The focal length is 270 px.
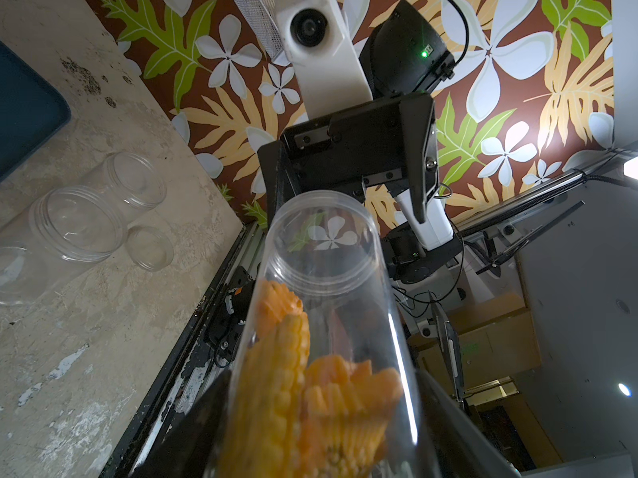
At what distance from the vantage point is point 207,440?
0.230 feet

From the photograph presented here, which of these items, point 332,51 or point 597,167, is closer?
point 332,51

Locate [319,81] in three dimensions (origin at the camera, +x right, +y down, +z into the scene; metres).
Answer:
(0.001, -0.101, 0.182)

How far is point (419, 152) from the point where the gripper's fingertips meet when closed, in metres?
0.124

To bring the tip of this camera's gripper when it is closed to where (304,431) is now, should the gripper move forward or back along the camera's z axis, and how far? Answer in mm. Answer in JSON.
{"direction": "back", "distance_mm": 35}

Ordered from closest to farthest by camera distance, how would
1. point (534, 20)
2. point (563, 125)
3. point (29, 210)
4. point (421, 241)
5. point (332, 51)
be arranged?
1. point (332, 51)
2. point (29, 210)
3. point (421, 241)
4. point (534, 20)
5. point (563, 125)

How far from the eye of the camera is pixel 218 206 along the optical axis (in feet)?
2.141

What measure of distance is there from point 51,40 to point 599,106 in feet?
3.589

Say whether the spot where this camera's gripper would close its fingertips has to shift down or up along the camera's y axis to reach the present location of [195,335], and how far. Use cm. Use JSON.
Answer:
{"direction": "down", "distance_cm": 9.5}

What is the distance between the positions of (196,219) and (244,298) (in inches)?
7.31

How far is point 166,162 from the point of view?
543 millimetres

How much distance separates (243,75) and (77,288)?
0.530 m

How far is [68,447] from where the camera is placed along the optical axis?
0.833 ft

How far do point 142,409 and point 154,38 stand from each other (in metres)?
0.694

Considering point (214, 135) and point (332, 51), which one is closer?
point (332, 51)

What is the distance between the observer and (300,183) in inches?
8.83

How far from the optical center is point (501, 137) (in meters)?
0.656

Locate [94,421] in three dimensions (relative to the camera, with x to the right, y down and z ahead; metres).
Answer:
(-0.229, 0.174, 0.278)

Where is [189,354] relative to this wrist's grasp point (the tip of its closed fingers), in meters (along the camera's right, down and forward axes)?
(-0.197, 0.114, 0.315)

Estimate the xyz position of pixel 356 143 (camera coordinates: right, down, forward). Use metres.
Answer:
(0.029, -0.067, 0.201)

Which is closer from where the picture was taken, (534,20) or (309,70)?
(309,70)

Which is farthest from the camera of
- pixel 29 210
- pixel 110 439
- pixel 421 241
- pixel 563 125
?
pixel 563 125

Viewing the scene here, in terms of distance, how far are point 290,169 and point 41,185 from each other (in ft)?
1.069

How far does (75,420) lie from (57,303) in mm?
112

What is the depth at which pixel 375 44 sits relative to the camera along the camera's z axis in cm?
24.0

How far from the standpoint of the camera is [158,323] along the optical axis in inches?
15.17

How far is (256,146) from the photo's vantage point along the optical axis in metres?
0.701
